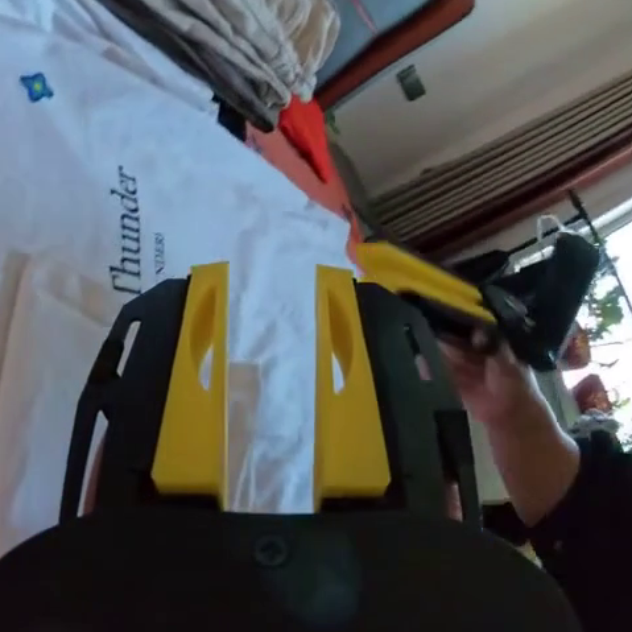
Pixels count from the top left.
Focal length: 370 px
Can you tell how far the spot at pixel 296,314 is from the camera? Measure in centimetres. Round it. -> 47 centimetres
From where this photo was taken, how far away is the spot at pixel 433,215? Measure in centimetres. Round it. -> 194 centimetres
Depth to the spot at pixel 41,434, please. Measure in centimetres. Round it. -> 16 centimetres
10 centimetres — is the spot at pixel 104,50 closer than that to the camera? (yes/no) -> no
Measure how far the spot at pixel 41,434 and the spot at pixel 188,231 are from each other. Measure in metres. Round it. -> 0.22 metres
